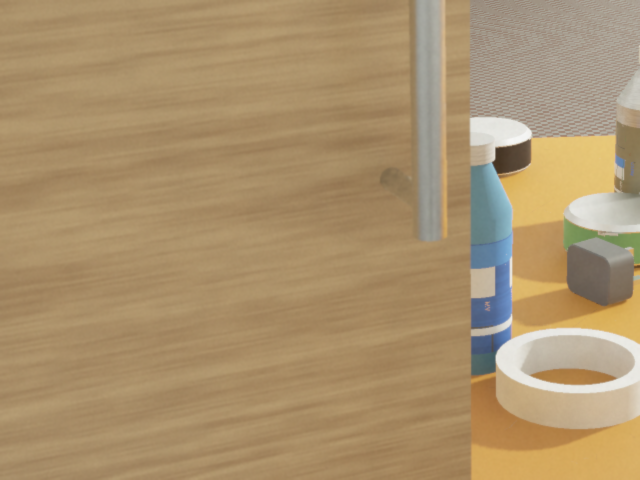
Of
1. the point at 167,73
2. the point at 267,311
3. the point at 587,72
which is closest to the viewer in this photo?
the point at 167,73

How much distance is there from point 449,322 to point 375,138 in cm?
7.5

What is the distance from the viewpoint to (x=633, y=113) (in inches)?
48.78

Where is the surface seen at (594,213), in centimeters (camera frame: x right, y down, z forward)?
(21.0, -2.0, 121.0)

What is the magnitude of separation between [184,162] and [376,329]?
0.093m

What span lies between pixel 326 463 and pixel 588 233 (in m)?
0.683

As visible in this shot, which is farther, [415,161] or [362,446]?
[362,446]

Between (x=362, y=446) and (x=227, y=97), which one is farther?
(x=362, y=446)

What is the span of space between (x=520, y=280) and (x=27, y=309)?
28.90 inches

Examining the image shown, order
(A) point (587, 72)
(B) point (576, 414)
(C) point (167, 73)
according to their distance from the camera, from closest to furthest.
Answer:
(C) point (167, 73) → (B) point (576, 414) → (A) point (587, 72)

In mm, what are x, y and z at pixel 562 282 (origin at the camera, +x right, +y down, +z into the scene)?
(180, 32, 1174)

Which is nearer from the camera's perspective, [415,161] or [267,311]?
[415,161]

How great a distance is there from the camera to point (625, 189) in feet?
4.150

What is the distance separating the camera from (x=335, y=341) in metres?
0.531

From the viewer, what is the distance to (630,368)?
3.282 ft

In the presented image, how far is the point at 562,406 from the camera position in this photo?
95.0 cm

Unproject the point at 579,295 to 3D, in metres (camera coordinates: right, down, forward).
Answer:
(0.189, 0.040, 1.148)

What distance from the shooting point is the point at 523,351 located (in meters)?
1.016

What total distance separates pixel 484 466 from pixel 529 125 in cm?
300.4

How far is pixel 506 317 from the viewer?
40.41 inches

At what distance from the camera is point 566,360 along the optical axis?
40.63 inches

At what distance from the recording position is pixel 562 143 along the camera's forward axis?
59.17 inches
